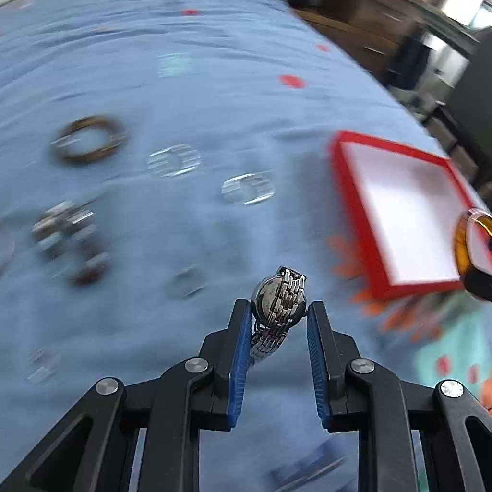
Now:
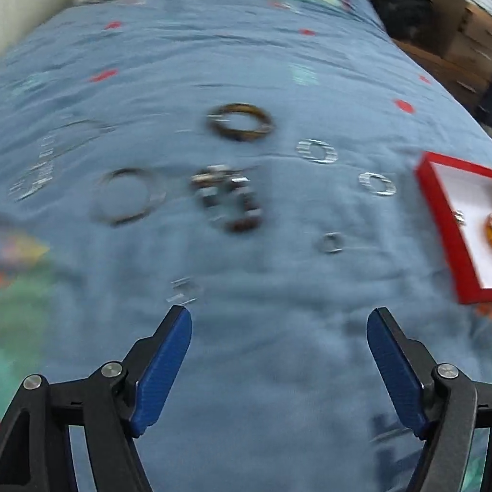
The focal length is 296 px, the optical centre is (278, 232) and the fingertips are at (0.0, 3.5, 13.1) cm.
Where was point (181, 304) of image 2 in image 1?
[40, 380]
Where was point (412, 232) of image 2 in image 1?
[293, 243]
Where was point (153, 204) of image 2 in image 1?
[3, 265]
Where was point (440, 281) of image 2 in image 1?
[332, 300]
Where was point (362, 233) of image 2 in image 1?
[224, 260]
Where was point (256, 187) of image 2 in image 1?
[99, 225]
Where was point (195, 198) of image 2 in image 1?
[39, 251]
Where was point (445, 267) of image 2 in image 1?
[337, 281]
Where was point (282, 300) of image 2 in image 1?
[136, 363]
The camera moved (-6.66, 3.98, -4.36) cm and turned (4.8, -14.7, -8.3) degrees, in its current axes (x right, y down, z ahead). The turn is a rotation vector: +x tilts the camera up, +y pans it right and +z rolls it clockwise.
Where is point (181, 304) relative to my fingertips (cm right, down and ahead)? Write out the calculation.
Match in image 1: (40, 380)
Lens distortion: too large to triangulate
Depth ≈ 21.5 cm
Right of the camera ≈ -7.4 cm
Down from the camera ≈ 5.5 cm
From the fingertips = (right, down, depth) − fingertips = (-7.4, 5.5, 21.5) − (0.0, 3.5, 13.1) = (-7.4, 2.0, 8.4) cm
Between the fingers? no
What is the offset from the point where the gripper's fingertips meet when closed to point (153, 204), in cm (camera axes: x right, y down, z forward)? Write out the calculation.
Match in image 1: (3, 265)
Lens distortion: large, but it has little effect on this depth
With the camera's turn undone = (3, 265) rotated by (-4.8, 14.7, 8.3) degrees = (115, 254)
Parallax in y = 254 − 204 = 50 px
Pixels from centre = 254 − 232 = 22 px
Depth = (focal length × move down − pixels from centre × move ahead) / parallax = (296 × 3.98 − 22 × (-4.36)) / 50 = (1178.08 − (-95.92)) / 50 = 1274 / 50 = 25.5 cm
Right of the camera ≈ -11.5 cm
Down from the camera ≈ -2.6 cm
From the fingertips = (right, down, depth) − fingertips = (-11.5, -2.6, 25.5) − (0.0, 3.5, 13.1) = (-11.5, -6.1, 12.4) cm
Between the fingers? no
